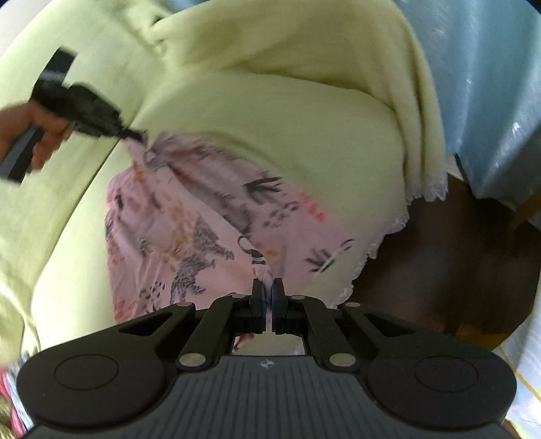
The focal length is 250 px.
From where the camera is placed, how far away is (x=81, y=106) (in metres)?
0.225

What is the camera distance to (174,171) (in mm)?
327

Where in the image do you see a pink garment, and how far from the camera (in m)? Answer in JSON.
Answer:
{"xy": [189, 216], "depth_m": 0.285}

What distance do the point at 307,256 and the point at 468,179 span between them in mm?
581

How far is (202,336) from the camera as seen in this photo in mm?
68

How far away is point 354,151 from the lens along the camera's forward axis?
0.873ft

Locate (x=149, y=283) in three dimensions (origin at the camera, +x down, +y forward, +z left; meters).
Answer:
(0.064, 0.282, 0.143)

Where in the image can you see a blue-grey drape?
(490, 101)

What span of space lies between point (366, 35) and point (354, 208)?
18.5cm

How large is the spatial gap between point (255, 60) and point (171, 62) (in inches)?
12.04

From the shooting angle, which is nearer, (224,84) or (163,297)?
(163,297)

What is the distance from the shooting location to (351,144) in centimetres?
27.0

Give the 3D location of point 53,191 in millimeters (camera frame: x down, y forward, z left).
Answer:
(-94, 446, 516)

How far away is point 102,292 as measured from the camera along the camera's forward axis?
0.332m

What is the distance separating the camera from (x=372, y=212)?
0.911 ft

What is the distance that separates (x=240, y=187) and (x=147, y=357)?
24.3 centimetres

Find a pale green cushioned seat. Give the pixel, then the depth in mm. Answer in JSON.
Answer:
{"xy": [287, 128], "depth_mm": 310}

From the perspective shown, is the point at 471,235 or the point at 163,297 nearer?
the point at 163,297

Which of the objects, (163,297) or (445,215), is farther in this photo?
(445,215)

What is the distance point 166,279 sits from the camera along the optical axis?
274 millimetres
